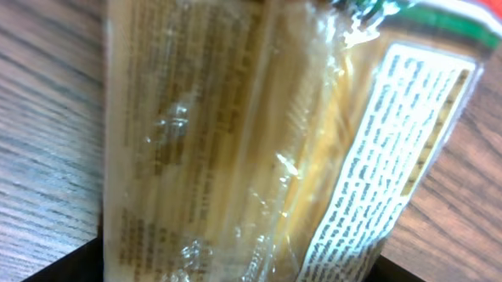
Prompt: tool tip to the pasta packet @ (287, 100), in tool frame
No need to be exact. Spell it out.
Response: One centimetre to the right, five centimetres up and one centimetre back

